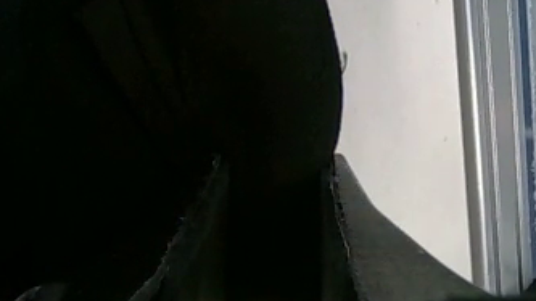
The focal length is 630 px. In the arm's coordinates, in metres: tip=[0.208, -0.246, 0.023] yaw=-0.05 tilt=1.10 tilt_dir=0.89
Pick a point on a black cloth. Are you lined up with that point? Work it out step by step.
Black cloth: pixel (21, 81)
Spot straight below the gripper: (222, 154)
Offset right in the image ≈ -0.057 m
Offset up in the image ≈ 0.022 m
Image right, in the arm's axes = (cos(yaw), sin(yaw)) = (cos(-0.05), sin(-0.05)) = (0.999, -0.050)
Image up, in the arm's axes = (-sin(yaw), cos(yaw)) = (0.050, 0.999)
Move = offset right × image right + offset up × image up = -0.057 × (0.999, -0.050) + 0.022 × (0.050, 0.999) = (-0.056, 0.025) m
New position = tip + move = (0.208, -0.246) + (-0.056, 0.025) = (0.152, -0.221) m
Distance to move = √((-0.056)² + 0.025²) = 0.061 m
Lined up (within 0.02 m)? 0.061 ≥ 0.02, so no
